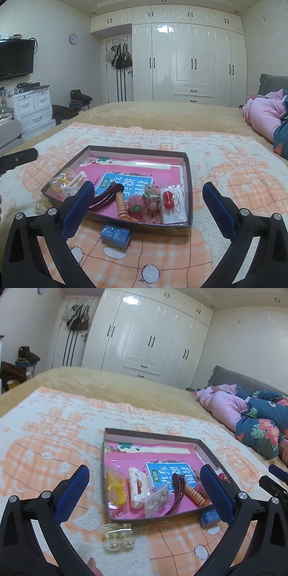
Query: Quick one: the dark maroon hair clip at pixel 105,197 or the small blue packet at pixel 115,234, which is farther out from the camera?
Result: dark maroon hair clip
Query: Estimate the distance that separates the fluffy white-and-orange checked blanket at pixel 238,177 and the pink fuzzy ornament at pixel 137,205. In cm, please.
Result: 27.2
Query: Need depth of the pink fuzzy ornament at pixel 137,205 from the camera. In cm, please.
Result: 21.6
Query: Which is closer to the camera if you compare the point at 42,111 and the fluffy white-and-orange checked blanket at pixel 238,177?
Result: fluffy white-and-orange checked blanket at pixel 238,177
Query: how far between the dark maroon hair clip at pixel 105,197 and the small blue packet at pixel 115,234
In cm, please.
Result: 8.5
